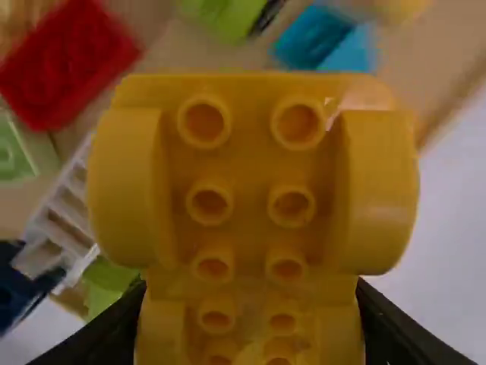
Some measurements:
If this photo were rotated 90 degrees counterclockwise, would the blue block seen at (310, 34) be above or below the red block seen at (64, 64)?
A. above B. below
Answer:
A
Starting above the blue block seen at (310, 34), does the gripper need to move left in the image to reach the red block seen at (64, 64)?
A. no B. yes
Answer:
B
